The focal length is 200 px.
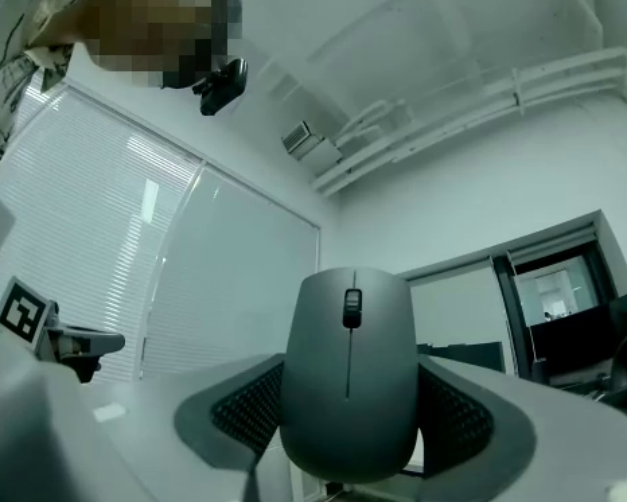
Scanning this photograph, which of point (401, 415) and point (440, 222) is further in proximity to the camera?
point (440, 222)

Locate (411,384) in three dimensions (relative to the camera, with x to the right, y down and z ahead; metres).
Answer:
(0.045, 0.065, 0.080)

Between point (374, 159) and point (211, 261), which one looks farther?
point (374, 159)

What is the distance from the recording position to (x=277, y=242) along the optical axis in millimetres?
1623

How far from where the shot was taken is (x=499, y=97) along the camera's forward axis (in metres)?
0.944

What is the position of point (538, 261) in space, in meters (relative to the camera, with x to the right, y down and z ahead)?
(1.586, 0.059, 0.917)

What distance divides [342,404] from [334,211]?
2.252 m

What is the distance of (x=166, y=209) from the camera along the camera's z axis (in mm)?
1097

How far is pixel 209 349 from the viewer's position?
1.043m

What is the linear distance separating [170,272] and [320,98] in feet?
6.996

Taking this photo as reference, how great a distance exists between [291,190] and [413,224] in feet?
3.723

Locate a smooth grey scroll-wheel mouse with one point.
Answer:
[350,386]

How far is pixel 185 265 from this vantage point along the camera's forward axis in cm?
110.2

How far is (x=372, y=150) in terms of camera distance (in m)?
1.623

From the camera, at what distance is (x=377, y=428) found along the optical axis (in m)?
0.067

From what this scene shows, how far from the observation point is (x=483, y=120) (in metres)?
1.124

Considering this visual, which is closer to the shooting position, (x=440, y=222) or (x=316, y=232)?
(x=440, y=222)

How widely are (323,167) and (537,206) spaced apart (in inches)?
76.49
